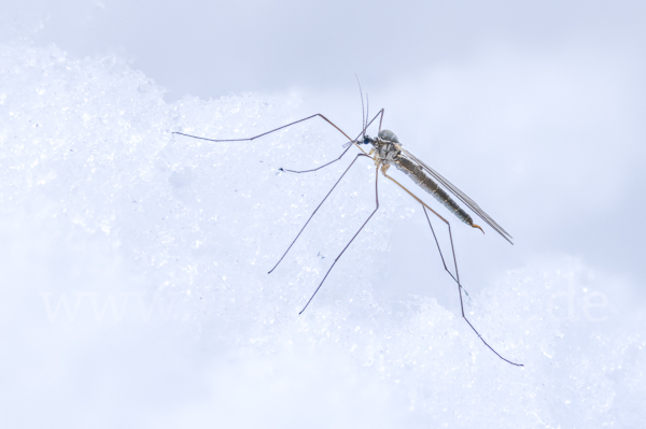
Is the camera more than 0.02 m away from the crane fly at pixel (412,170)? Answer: yep
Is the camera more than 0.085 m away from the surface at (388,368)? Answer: nope
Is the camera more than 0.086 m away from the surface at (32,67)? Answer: nope
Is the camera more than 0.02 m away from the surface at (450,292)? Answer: yep
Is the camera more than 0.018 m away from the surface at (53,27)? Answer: yep
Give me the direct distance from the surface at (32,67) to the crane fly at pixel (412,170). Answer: about 0.019 m
